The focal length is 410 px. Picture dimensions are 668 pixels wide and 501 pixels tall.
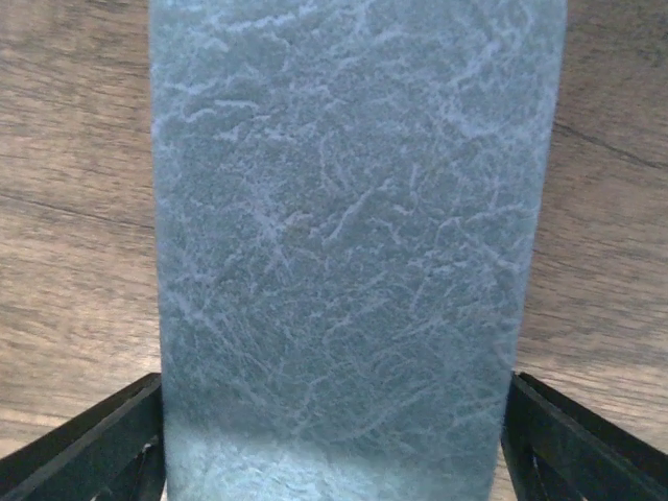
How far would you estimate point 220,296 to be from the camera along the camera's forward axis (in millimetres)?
71

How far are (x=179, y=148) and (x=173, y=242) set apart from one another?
0.62 inches

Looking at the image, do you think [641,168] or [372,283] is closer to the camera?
[372,283]

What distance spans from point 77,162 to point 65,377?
2.50 inches

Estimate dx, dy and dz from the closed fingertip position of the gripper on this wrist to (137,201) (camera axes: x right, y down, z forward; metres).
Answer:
(-0.052, -0.047, 0.011)

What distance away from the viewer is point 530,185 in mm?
64

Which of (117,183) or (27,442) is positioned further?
(27,442)

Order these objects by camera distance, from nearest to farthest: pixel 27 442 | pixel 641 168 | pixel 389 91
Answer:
pixel 389 91, pixel 641 168, pixel 27 442

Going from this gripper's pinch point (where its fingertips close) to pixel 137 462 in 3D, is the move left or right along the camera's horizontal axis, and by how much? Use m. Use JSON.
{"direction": "left", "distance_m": 0.036}

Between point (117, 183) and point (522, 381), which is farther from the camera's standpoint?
point (117, 183)

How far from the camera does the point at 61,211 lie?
10.8 centimetres

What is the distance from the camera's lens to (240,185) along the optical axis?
67 mm

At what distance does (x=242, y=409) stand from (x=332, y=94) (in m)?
0.058

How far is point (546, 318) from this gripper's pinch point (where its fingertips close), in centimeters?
5.6

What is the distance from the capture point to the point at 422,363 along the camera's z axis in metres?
0.071

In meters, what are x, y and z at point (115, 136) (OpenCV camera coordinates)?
(-0.055, -0.029, 0.102)

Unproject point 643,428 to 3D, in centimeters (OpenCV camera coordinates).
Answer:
(8.3, 4.7, 10.7)

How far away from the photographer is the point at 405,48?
61 millimetres

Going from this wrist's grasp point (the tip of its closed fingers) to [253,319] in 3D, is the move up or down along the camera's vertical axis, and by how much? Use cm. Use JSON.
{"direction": "up", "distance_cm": 2.2}

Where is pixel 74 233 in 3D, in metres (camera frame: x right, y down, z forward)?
(-0.070, -0.005, 0.109)

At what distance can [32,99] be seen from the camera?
0.102 metres

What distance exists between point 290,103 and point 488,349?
0.053m

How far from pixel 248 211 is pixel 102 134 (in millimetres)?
61

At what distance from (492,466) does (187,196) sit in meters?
0.072

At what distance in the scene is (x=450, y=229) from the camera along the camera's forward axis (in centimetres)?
6.6

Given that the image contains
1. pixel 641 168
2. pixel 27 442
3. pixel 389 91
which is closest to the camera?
pixel 389 91

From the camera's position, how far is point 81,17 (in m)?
0.097
